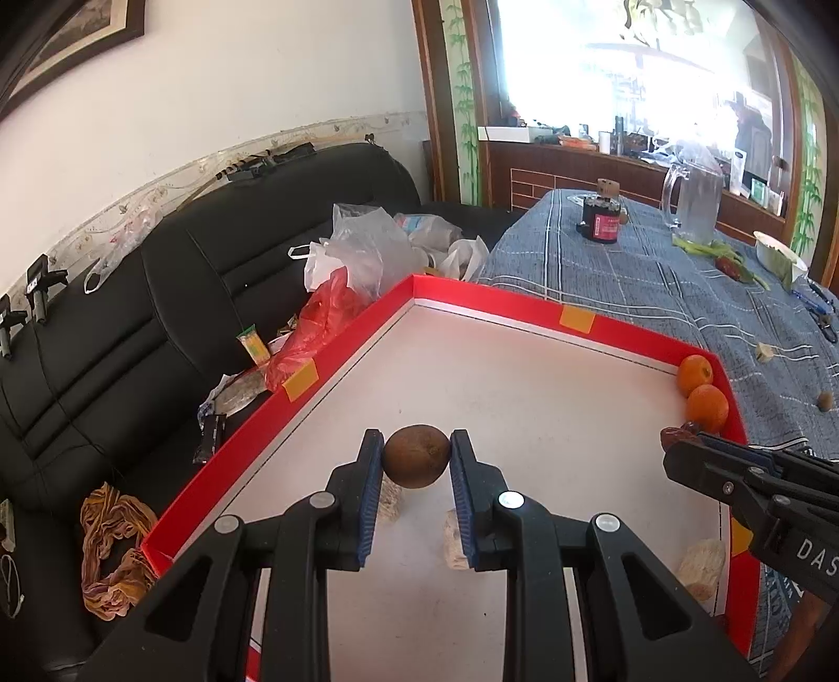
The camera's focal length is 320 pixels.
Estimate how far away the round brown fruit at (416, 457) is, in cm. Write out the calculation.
Actual size ≈ 2.2 cm
Edge pixels: (416, 425), (416, 488)
Size in pixels = 488 - 425 = 63 px
Depth = focal length · actual size / size in pixels = 320 · 2.2 / 63 = 11.2 cm
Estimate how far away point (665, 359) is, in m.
0.187
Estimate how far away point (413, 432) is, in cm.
11.2
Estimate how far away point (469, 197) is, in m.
1.395
